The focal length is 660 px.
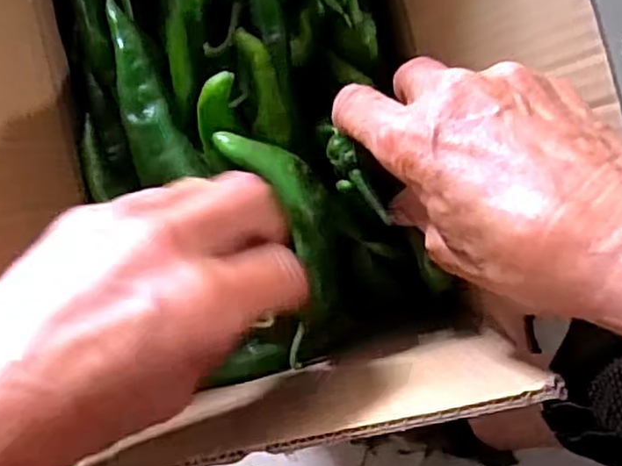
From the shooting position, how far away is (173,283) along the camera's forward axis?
20.3cm

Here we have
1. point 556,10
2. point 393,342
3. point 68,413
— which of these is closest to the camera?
point 68,413

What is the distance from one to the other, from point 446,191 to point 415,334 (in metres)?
0.133

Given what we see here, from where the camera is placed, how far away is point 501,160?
221mm

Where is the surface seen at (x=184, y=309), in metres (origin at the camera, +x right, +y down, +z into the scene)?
(-0.039, 0.023, 0.203)

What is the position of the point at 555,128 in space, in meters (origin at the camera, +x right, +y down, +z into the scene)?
(0.080, -0.035, 0.222)

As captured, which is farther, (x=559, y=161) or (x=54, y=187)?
(x=54, y=187)

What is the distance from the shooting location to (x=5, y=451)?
187 millimetres

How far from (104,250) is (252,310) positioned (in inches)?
2.08

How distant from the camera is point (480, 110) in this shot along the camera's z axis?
0.228 m

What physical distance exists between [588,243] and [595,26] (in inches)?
3.93

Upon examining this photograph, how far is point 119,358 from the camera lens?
7.77 inches

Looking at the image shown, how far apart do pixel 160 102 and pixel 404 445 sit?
456 mm

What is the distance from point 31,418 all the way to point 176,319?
49mm

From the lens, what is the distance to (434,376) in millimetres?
273

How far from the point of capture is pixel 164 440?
25.9cm

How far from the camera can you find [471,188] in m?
0.223

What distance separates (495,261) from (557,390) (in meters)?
0.056

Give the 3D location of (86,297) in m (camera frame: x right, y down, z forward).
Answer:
(-0.069, 0.020, 0.201)

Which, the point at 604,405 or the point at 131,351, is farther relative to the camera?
the point at 604,405

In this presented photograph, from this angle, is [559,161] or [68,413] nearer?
[68,413]

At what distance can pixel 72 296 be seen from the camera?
0.202 meters

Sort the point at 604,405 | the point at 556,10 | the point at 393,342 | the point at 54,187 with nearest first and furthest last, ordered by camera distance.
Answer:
the point at 556,10
the point at 54,187
the point at 393,342
the point at 604,405
